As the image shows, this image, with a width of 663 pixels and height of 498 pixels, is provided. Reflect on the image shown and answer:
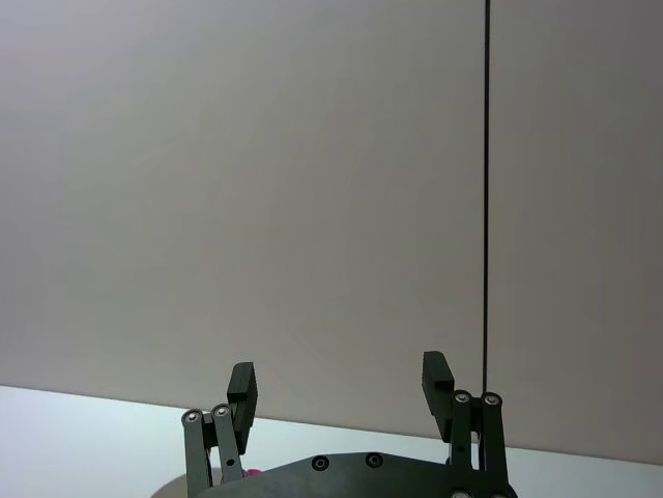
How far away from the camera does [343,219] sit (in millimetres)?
440

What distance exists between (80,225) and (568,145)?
0.583 m

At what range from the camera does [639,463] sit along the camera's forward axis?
427 millimetres

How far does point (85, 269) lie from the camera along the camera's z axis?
1.869ft

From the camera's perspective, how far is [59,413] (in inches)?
24.10

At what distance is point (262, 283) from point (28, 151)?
1.184ft

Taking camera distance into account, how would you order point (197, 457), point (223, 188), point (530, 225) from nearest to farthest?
1. point (197, 457)
2. point (530, 225)
3. point (223, 188)

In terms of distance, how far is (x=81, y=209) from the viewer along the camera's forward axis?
1.766 ft

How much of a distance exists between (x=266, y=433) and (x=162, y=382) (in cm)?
18.2

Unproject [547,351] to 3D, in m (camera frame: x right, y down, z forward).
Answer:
(0.224, 0.105, 0.417)

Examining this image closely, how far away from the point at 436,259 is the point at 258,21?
0.300m

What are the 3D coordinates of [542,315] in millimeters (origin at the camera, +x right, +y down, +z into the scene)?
(213, 67, 408)

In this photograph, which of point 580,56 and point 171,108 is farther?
point 171,108

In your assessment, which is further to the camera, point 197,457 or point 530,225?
point 530,225

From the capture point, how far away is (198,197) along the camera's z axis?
48.3 cm

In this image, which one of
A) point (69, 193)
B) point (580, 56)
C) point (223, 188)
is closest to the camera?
point (580, 56)

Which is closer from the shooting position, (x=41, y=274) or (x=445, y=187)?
(x=445, y=187)

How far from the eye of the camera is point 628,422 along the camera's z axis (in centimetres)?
41.4

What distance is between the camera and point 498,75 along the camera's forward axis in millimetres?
358

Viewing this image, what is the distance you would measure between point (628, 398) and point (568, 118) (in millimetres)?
285

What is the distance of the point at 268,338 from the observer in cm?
51.7

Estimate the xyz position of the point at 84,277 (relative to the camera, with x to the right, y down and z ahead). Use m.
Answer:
(-0.349, 0.040, 0.575)

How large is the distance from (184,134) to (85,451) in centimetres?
42.9
